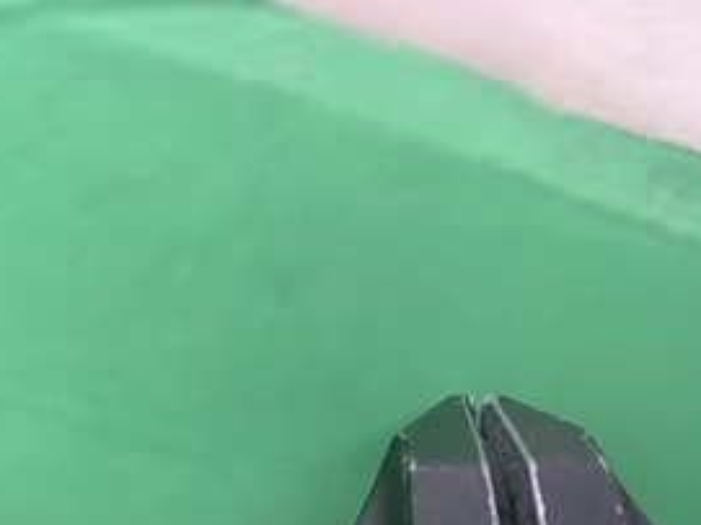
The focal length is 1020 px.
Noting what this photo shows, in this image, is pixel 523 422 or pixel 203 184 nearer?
pixel 523 422

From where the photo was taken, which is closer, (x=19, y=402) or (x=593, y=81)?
(x=19, y=402)

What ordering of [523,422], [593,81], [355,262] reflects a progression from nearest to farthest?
1. [523,422]
2. [355,262]
3. [593,81]

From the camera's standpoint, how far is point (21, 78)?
120mm

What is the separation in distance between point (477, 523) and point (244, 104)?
69 millimetres

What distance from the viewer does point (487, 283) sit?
11.5cm

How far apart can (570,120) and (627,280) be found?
0.030 metres

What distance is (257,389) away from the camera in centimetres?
10.3

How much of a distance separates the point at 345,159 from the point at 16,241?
37mm

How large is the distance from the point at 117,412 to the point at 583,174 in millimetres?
65

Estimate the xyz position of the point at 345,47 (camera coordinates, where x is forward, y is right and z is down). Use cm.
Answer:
(13.6, -0.1, -2.8)

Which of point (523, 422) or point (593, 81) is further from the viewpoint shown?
point (593, 81)

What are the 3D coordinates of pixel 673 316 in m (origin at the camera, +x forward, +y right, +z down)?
(0.116, 0.037, 0.006)

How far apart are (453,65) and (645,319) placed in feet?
0.156

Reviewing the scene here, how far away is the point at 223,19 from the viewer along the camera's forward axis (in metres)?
0.134

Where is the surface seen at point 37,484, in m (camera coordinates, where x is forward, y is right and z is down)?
(0.090, -0.028, 0.020)

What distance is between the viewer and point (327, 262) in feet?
0.365

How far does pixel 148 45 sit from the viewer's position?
12.6cm

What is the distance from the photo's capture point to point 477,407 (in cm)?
8.3

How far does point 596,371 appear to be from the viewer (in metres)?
0.113

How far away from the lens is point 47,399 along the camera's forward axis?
3.81 inches

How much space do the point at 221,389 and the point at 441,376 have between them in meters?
0.024

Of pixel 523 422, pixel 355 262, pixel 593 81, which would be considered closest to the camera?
pixel 523 422
